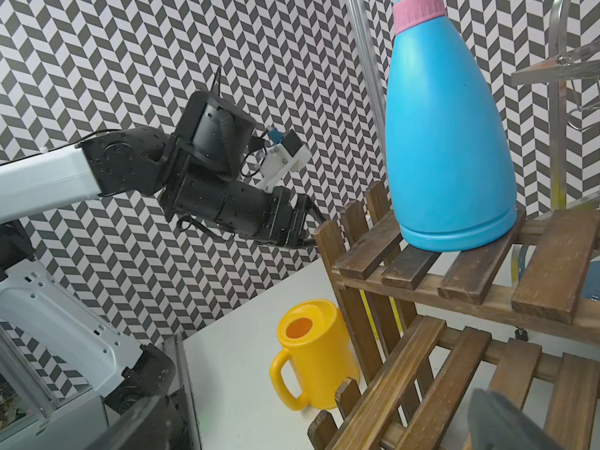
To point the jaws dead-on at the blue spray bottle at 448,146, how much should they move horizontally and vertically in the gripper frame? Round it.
right 9 cm / up 4 cm
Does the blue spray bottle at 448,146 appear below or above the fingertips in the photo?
above
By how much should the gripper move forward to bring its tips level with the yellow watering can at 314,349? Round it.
25 cm
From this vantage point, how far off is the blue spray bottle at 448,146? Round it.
19 cm
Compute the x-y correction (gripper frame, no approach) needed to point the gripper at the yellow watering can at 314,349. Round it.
right 3 cm / down 25 cm
